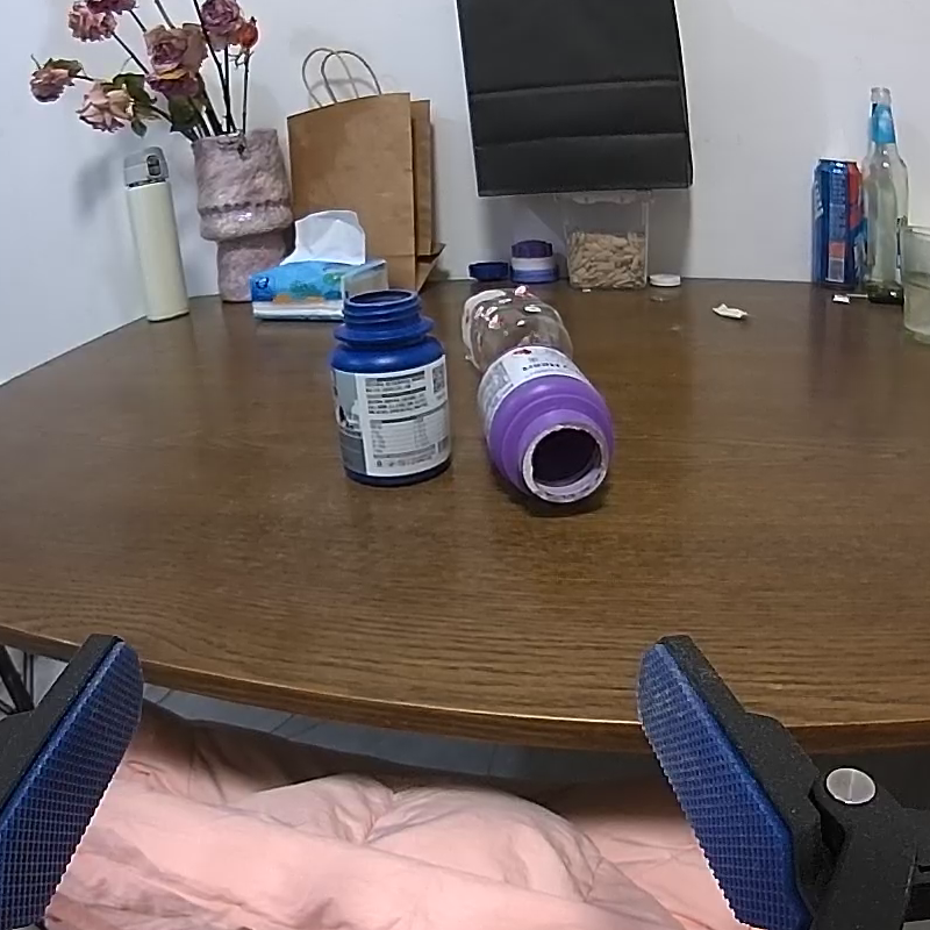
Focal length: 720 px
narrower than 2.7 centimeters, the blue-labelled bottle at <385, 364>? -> No
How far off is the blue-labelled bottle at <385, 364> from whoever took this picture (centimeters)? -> 36 centimeters
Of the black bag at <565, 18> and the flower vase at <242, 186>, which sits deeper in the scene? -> The flower vase
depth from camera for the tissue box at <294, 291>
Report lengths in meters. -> 0.79 meters
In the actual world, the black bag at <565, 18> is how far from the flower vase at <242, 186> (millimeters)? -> 469 millimeters
